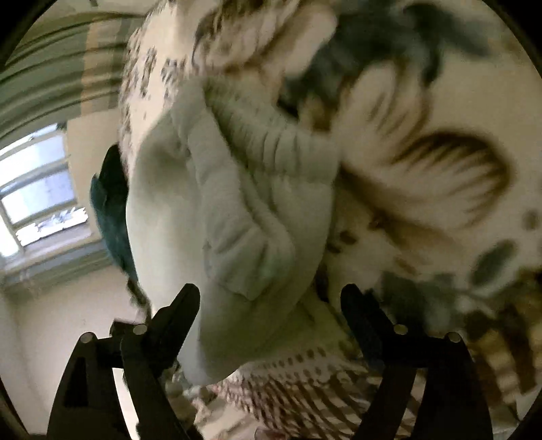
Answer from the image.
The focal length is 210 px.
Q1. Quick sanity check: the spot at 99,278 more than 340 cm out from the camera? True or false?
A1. false

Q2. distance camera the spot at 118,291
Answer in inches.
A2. ~84 in

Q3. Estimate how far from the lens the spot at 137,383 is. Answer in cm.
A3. ~4 cm

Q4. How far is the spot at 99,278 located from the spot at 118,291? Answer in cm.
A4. ~33 cm

